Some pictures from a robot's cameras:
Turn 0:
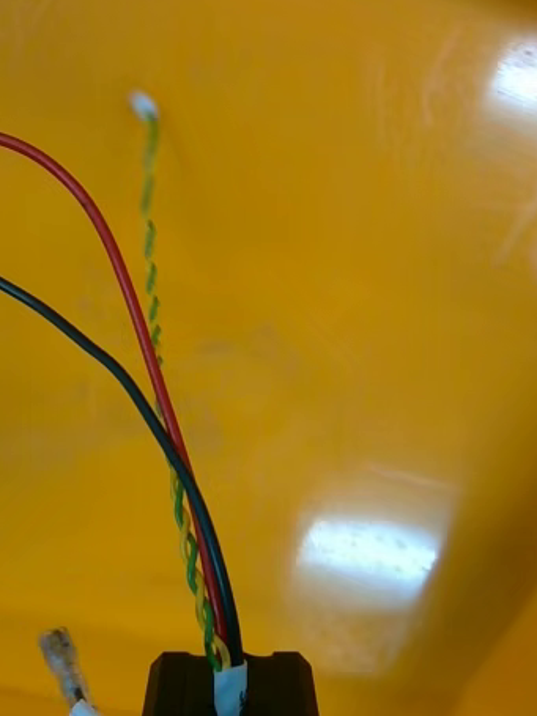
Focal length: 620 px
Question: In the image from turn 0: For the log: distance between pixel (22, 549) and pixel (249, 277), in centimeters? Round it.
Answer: 12 cm

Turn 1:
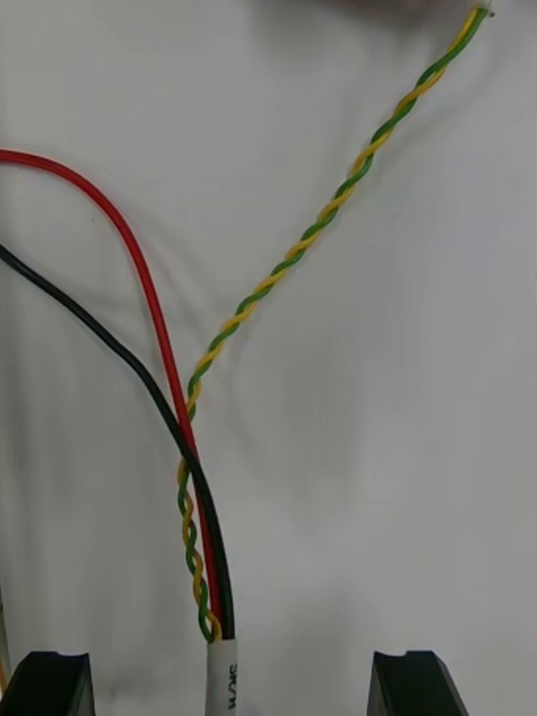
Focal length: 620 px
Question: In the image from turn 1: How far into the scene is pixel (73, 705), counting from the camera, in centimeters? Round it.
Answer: 9 cm

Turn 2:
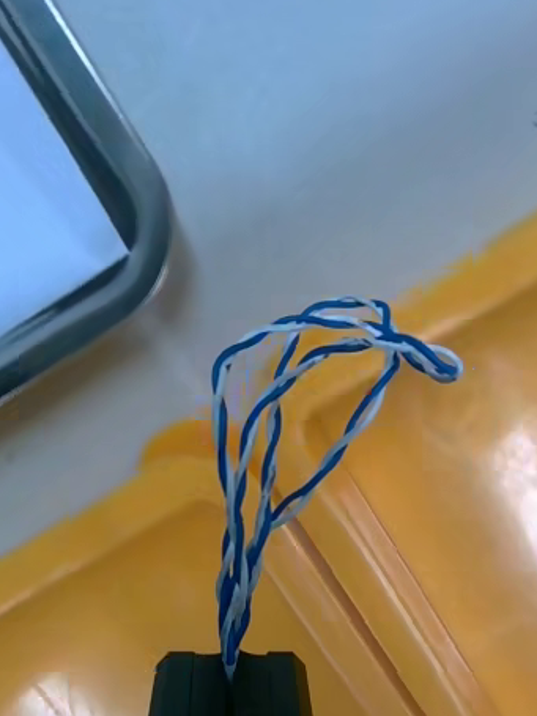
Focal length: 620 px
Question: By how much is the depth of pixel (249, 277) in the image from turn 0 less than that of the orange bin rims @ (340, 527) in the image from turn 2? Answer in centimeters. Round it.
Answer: 4 cm

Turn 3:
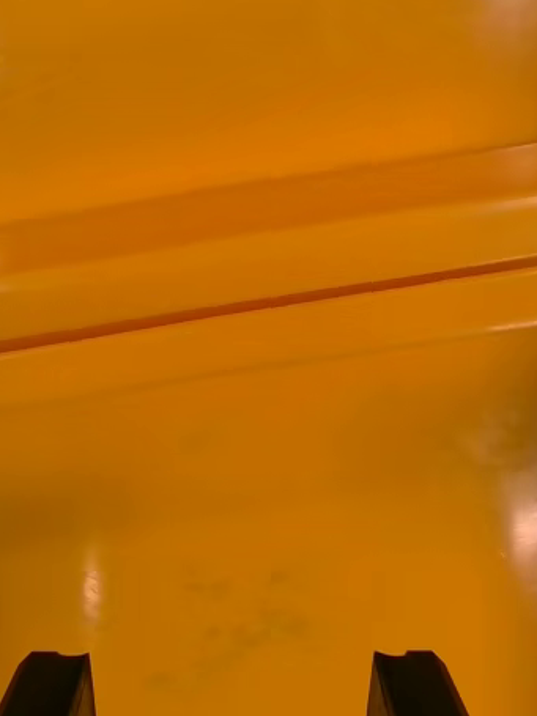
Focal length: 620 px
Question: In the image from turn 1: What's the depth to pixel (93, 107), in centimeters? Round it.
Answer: 10 cm

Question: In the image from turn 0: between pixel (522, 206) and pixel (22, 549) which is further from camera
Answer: pixel (22, 549)

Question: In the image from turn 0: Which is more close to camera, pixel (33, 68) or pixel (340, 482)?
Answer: pixel (33, 68)

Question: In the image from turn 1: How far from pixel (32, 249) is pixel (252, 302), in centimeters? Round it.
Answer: 4 cm

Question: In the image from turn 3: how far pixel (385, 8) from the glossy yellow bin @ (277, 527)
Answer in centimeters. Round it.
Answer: 18 cm

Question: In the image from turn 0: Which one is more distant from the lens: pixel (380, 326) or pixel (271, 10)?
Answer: pixel (380, 326)

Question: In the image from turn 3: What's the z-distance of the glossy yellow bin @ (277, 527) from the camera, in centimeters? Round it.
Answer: 24 cm

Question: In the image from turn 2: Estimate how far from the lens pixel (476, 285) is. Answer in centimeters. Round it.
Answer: 20 cm

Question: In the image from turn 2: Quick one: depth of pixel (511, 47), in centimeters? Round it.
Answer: 24 cm

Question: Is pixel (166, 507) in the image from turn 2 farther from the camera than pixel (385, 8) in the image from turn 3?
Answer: yes

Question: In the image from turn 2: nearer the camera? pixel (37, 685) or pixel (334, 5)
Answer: pixel (334, 5)

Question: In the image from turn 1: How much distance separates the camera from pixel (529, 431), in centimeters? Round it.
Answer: 12 cm

